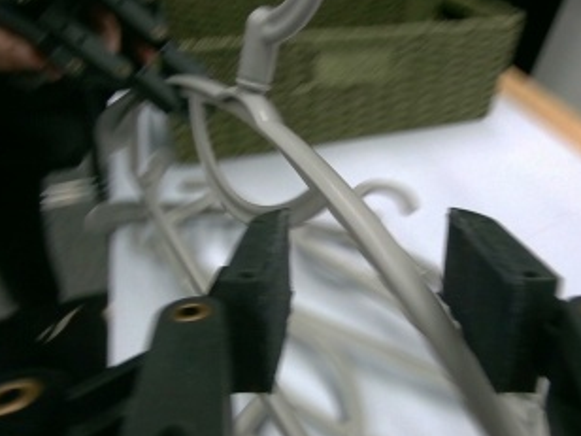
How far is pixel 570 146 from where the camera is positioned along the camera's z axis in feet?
1.489

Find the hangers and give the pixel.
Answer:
(348, 208)

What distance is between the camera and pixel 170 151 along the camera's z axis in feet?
1.444

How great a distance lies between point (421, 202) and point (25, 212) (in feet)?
1.518

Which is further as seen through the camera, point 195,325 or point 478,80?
point 478,80

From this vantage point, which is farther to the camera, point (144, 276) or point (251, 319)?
point (144, 276)

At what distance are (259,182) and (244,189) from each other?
18 millimetres

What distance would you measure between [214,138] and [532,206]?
1.051ft

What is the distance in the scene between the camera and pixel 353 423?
24.4cm

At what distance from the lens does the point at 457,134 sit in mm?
466

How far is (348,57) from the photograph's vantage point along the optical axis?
39.7cm

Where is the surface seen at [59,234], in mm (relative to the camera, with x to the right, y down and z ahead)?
(-761, 56, 1441)

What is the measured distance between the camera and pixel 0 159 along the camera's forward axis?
18.15 inches

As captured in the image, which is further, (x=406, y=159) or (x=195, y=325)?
(x=406, y=159)

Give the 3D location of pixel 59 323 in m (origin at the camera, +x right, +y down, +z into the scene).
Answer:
(-0.248, 0.114, 0.470)

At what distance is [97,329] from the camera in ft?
1.469

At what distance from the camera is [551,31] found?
1258 mm
